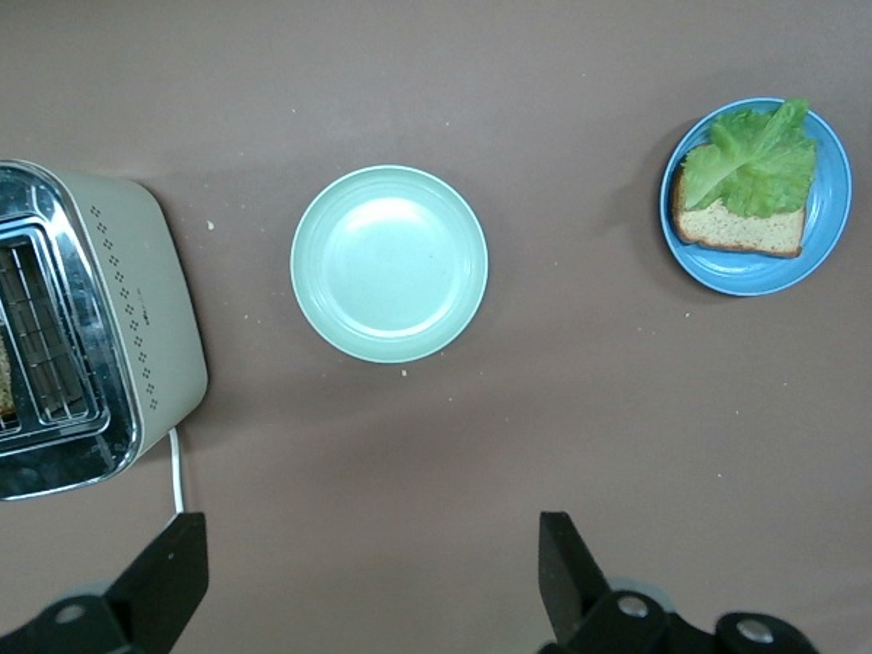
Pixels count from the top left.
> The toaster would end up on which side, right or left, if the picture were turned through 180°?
right
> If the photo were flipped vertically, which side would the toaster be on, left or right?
left
